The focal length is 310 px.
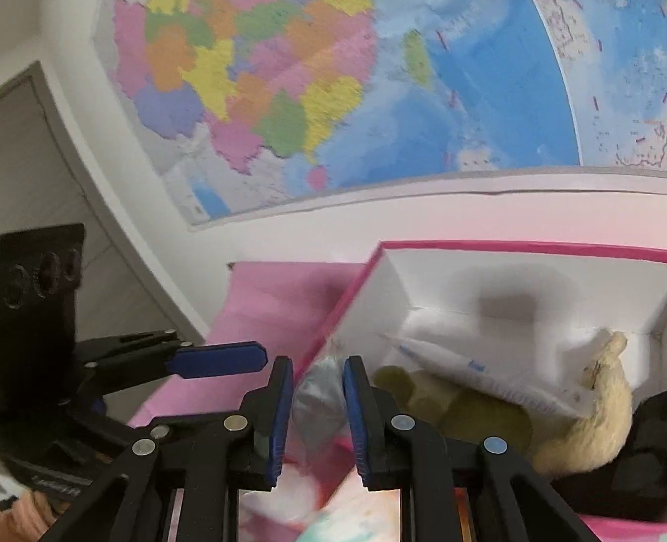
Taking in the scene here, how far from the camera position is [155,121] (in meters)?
0.48

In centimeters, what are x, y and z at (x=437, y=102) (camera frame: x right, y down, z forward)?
(8.2, -13.2, 20.5)

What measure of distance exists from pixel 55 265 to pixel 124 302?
131.4 cm

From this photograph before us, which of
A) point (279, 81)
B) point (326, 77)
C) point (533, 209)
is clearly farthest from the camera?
point (279, 81)

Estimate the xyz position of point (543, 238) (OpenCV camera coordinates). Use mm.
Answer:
(182, -30, 218)

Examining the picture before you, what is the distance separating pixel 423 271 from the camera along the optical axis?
0.28 m

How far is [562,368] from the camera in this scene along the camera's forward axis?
0.626 feet

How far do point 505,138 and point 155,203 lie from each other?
2.850ft

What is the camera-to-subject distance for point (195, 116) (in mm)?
397

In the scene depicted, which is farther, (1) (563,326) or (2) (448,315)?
(2) (448,315)

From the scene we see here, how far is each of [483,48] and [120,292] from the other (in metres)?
1.46

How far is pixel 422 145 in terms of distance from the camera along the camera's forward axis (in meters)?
0.24

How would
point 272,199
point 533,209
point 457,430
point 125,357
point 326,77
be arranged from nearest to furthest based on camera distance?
point 125,357 < point 457,430 < point 533,209 < point 326,77 < point 272,199

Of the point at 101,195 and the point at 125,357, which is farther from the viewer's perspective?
the point at 101,195

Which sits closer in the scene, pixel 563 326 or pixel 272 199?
pixel 563 326

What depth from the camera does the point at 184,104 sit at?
15.46 inches

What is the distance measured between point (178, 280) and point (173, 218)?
1.710ft

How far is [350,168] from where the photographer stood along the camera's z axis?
304 mm

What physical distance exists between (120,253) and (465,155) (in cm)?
140.1

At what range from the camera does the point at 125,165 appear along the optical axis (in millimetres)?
753

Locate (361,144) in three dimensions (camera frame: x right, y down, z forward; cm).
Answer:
(2.8, -12.2, 27.6)

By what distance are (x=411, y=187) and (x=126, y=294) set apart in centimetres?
134.3

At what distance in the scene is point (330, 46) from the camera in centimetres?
21.8
